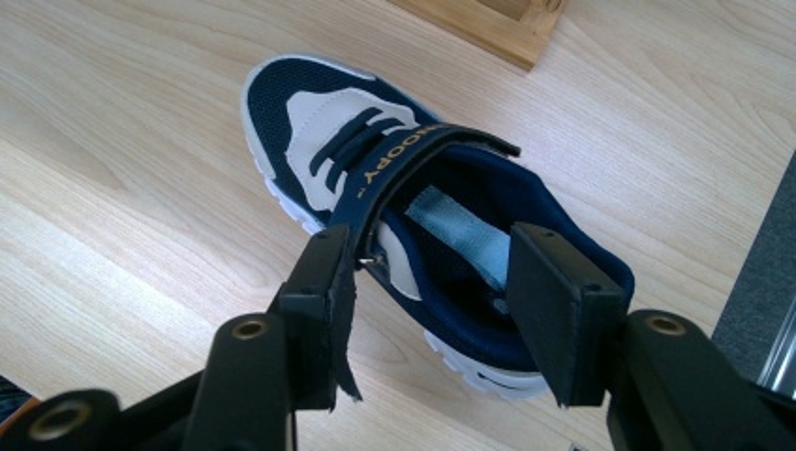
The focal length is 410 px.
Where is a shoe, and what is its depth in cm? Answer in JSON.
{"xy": [398, 173], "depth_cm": 14.1}
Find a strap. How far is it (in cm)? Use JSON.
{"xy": [410, 147], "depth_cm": 14.7}
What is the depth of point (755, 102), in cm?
24.6
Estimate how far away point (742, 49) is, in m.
0.251
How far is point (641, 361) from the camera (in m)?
0.062
